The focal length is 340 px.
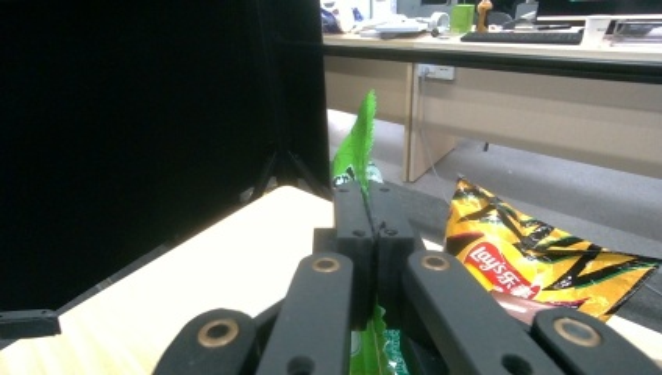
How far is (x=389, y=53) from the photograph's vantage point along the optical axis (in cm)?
109.4

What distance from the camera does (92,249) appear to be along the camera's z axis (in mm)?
1154

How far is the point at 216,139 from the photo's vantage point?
4.602ft

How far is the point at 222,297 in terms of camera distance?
465 millimetres

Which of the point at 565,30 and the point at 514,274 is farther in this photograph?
the point at 565,30

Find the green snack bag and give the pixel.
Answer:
(356,149)

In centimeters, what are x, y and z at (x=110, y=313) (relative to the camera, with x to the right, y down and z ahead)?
(-29.9, 16.9, 45.5)

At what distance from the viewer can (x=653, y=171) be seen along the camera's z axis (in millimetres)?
1156

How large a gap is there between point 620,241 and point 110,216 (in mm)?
1963

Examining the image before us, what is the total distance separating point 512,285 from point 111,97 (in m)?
1.22

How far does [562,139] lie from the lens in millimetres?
1292

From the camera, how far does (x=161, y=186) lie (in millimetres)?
1280

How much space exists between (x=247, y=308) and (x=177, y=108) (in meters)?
1.03

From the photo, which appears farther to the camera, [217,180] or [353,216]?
[217,180]

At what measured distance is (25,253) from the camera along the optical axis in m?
1.01

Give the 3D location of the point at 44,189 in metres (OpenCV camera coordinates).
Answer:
(-0.855, 0.005, 1.004)

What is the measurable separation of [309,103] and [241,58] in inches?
13.08

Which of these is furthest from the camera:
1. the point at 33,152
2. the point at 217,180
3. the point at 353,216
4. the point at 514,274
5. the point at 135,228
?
the point at 217,180
